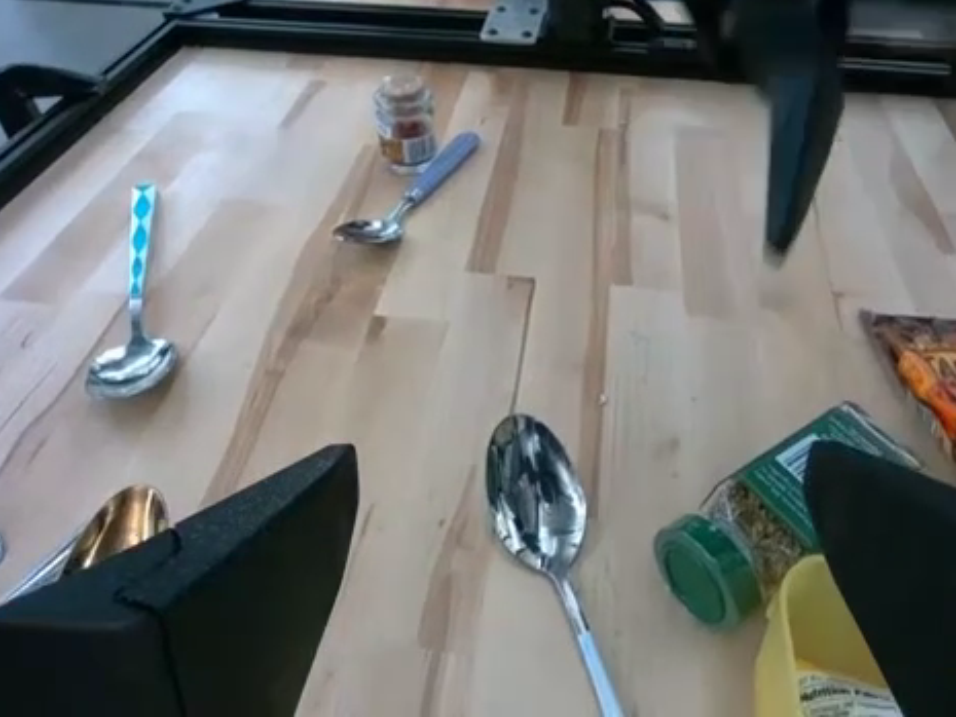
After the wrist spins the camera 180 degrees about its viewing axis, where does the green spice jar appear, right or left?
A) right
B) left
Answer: B)
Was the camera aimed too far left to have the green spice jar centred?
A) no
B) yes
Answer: B)
